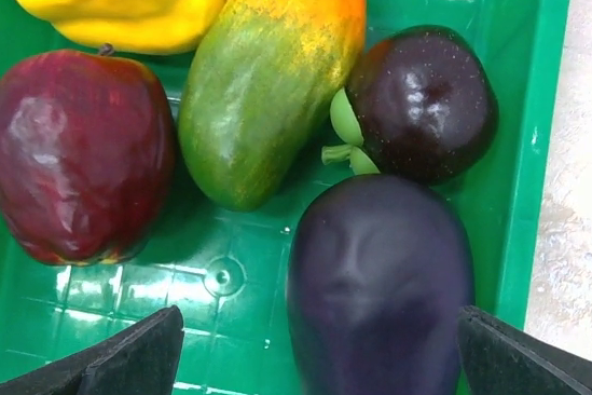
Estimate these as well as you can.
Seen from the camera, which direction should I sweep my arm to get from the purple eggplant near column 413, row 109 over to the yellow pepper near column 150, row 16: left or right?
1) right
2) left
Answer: 2) left
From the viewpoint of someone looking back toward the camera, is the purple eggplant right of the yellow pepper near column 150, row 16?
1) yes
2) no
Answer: 2) no
